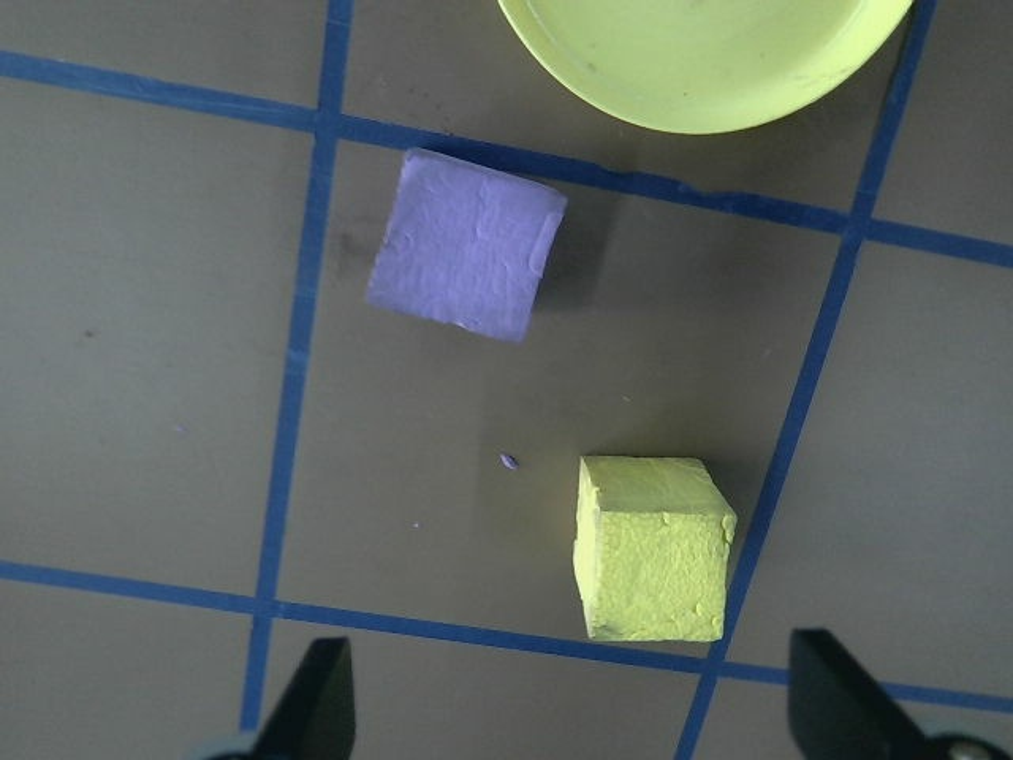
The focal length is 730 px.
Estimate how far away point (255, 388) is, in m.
0.338
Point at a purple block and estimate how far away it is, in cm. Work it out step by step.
Position in the image: (469, 241)
Opposite edges: (388, 224), (545, 268)
Apparent span = √((545 − 388)² + (268 − 224)²) = 163 px
Physical span ≈ 5.9 cm
Depth = focal length × physical span / apparent span = 730 × 5.9 / 163 = 26.4 cm
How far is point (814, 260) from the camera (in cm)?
33.3
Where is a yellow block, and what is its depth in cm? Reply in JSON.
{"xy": [652, 547], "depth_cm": 30.3}
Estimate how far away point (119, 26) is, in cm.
29.2
